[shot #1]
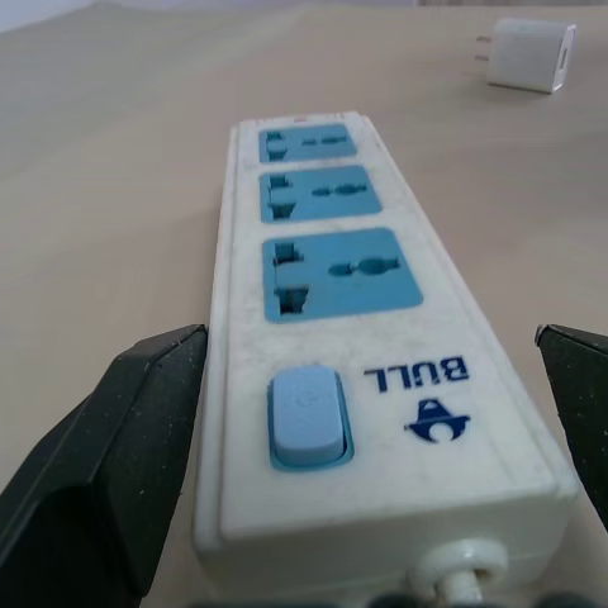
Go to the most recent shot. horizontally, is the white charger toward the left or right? right
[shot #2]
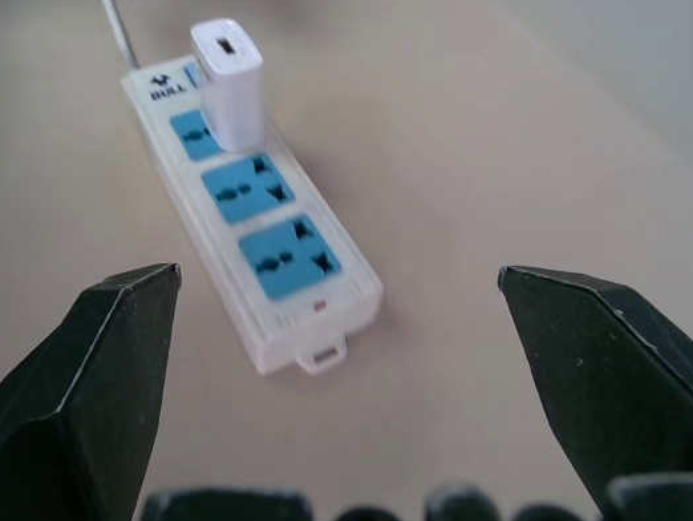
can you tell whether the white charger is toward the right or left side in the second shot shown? left
